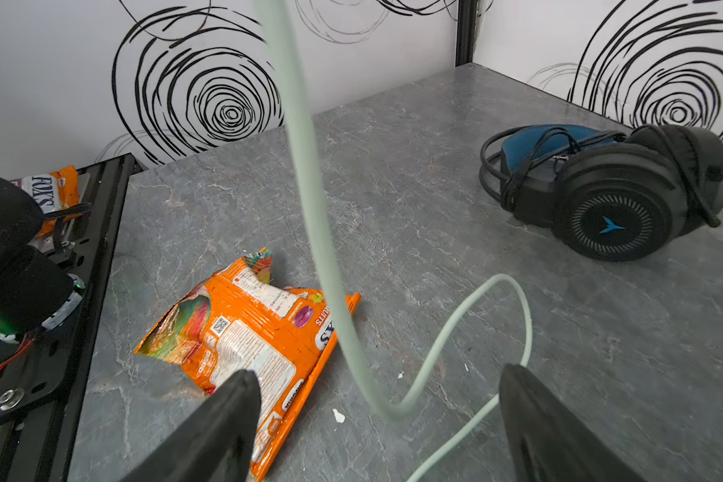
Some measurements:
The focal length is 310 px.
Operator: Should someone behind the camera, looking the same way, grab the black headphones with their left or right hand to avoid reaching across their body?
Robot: right
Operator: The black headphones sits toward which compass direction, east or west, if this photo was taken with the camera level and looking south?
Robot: west
